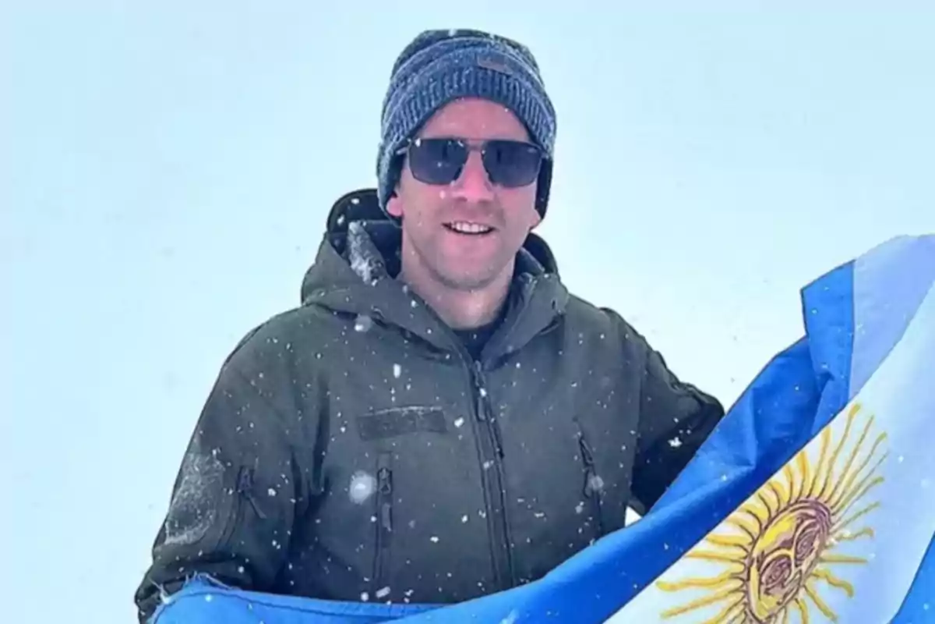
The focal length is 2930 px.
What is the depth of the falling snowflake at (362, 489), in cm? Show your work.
Endpoints: (360, 470), (360, 504)
Physical span ≈ 3.0 cm
Span in pixels = 504 − 470 = 34 px
Distance from the camera = focal length × physical span / span in pixels = 2930 × 3.0 / 34 = 258.5 cm
